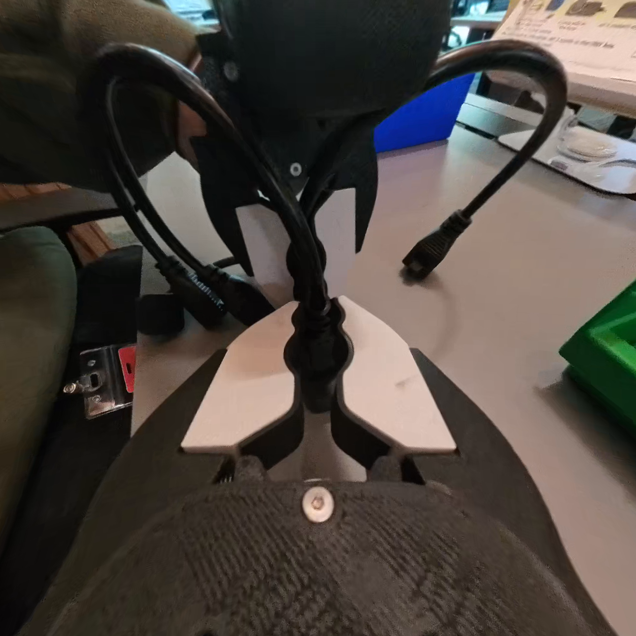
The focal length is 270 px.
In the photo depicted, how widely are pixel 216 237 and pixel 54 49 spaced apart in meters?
0.189

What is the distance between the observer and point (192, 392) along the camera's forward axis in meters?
0.077

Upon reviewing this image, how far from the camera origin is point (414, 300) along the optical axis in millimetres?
246

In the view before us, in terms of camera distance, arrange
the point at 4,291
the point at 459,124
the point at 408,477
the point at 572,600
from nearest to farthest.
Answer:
the point at 572,600 < the point at 408,477 < the point at 4,291 < the point at 459,124

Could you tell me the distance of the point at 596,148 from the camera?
1.323 ft

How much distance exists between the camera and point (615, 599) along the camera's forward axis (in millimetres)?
124

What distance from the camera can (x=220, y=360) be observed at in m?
0.089

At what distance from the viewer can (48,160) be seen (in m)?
0.195

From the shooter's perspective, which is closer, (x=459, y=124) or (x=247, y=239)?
(x=247, y=239)

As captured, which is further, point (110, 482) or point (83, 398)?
point (83, 398)

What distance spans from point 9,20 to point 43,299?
21.3 cm

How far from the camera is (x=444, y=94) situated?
0.419m

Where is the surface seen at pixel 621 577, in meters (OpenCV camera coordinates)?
(0.146, 0.125, 0.129)

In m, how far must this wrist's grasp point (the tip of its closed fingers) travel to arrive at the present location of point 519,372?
0.165

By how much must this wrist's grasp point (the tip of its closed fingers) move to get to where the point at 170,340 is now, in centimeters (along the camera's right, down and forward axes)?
(-12.8, 2.7, 8.6)

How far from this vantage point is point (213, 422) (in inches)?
2.71

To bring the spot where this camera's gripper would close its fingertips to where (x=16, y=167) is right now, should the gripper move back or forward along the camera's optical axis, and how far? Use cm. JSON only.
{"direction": "forward", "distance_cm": 7.0}

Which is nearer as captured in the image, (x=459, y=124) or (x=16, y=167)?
(x=16, y=167)

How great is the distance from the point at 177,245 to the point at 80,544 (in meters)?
0.171

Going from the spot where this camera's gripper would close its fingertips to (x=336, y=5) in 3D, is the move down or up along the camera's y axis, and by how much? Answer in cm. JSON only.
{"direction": "up", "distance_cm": 4.6}

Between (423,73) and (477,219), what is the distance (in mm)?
322

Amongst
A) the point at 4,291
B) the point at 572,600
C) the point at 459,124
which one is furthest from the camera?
the point at 459,124

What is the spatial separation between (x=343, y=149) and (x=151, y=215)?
119 millimetres

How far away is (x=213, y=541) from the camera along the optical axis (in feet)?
0.148

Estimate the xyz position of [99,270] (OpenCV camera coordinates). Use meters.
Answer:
(-0.264, -0.057, 0.323)

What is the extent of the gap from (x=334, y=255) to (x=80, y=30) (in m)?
0.171

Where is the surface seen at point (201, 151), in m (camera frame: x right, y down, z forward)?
(-0.053, -0.075, 0.121)
